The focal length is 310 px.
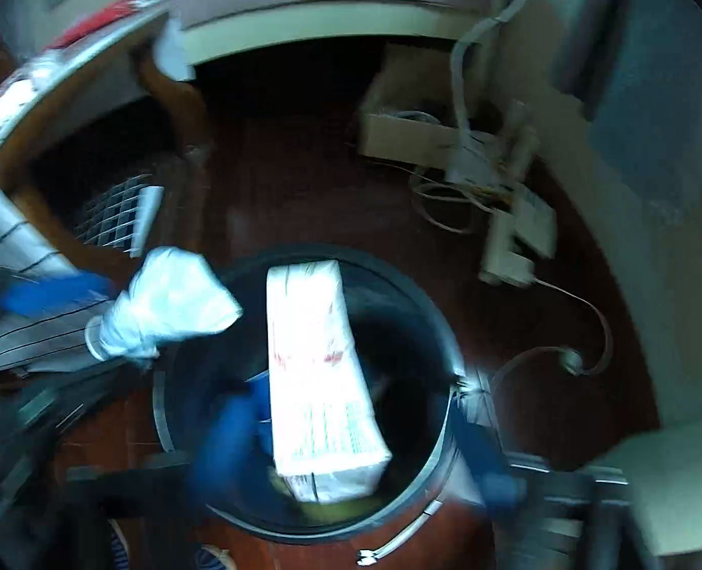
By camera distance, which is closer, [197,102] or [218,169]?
[197,102]

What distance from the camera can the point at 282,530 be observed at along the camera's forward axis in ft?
0.518

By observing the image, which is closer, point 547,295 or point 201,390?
point 201,390

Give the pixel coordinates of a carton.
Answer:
(319, 370)

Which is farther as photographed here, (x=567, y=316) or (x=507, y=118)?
(x=507, y=118)

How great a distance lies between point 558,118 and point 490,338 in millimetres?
512

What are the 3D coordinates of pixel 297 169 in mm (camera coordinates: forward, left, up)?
(677, 120, 267)

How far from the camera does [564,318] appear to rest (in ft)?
1.595

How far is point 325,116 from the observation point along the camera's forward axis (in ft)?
2.602

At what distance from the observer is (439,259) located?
55.2 centimetres

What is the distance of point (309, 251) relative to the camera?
0.868 feet

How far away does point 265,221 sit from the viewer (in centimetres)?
60.2

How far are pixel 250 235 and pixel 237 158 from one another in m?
0.273

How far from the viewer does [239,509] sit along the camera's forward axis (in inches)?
6.90

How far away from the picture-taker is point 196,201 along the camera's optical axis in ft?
1.683

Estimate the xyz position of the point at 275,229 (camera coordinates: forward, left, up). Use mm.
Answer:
(591, 145, 110)

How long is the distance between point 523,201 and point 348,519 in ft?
2.067

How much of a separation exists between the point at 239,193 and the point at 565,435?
79.4cm
